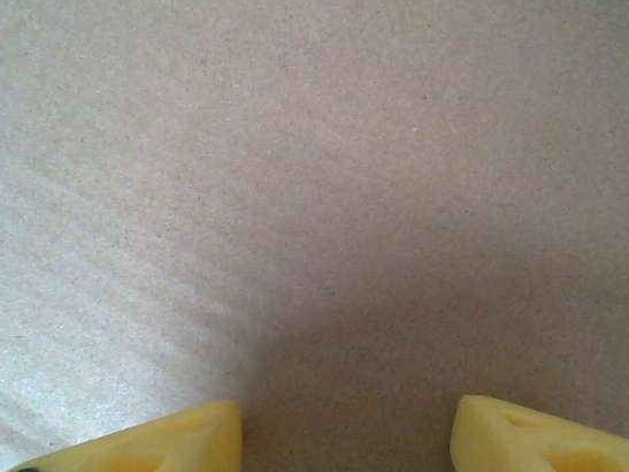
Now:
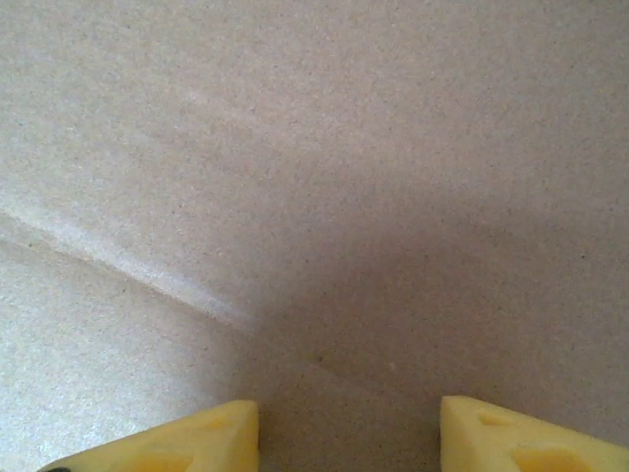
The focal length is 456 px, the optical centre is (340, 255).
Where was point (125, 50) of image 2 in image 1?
[203, 280]
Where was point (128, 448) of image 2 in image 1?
on the gripper
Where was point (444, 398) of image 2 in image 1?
on the gripper
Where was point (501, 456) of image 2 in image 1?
on the gripper
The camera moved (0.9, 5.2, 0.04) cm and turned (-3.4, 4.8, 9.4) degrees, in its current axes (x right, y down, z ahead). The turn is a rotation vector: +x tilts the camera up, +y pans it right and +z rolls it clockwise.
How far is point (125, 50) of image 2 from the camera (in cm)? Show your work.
In image 1: (203, 280)
Lens distortion: small
Corrected for the turn = (203, 280) rotated by (3.4, -4.8, -9.4) degrees = (165, 279)
Parallax in y = 279 - 50 = 229 px
Pixels from centre = 279 - 255 = 24 px
Depth = (focal length * move down - pixels from centre * move ahead) / parallax = (456 * 5.2 - 24 * 0.04) / 229 = (2371.2 - 0.96) / 229 = 2370.24 / 229 = 10.4 cm
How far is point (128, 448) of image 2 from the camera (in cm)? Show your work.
In image 1: it moves with the camera, so can't triangulate
Depth by eye: about 7.0 cm
